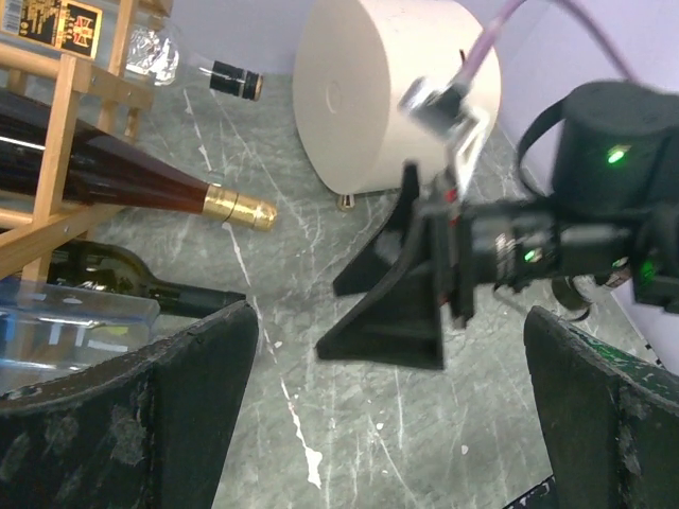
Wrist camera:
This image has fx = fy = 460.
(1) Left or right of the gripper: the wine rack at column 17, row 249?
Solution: left
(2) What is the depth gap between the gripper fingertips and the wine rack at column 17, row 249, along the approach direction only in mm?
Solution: 76 mm
